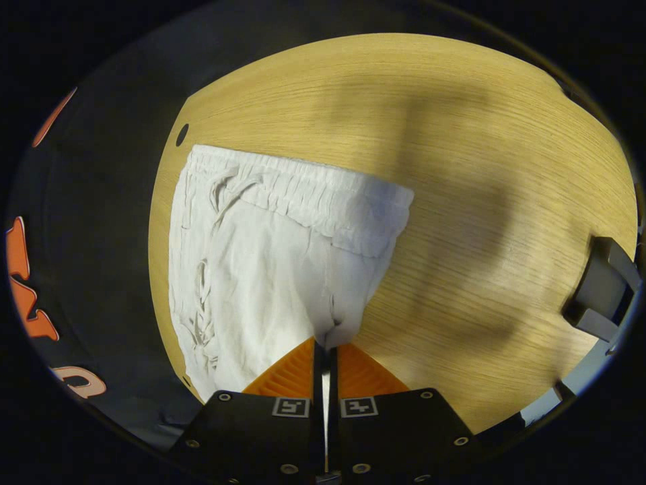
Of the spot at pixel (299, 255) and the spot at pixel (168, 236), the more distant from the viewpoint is the spot at pixel (168, 236).
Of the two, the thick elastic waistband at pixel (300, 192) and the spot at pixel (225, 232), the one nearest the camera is the thick elastic waistband at pixel (300, 192).
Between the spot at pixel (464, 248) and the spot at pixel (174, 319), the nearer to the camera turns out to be the spot at pixel (464, 248).
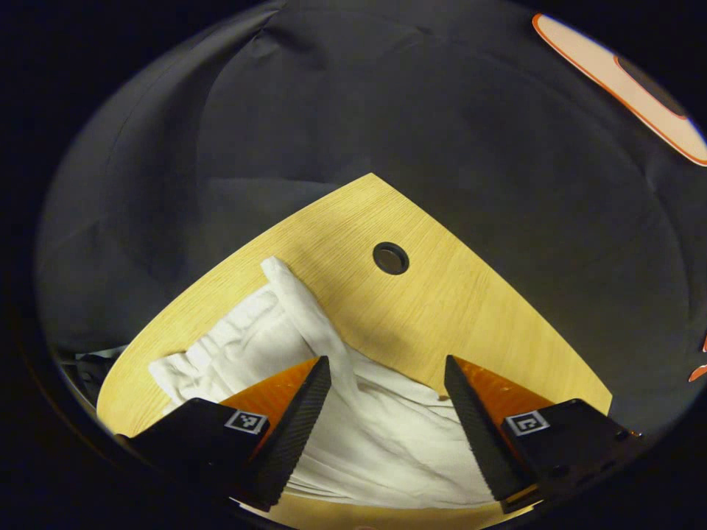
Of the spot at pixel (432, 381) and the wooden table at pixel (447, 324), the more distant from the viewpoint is the wooden table at pixel (447, 324).
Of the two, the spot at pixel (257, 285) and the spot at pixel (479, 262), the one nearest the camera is the spot at pixel (257, 285).
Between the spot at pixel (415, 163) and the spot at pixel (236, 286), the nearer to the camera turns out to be the spot at pixel (236, 286).
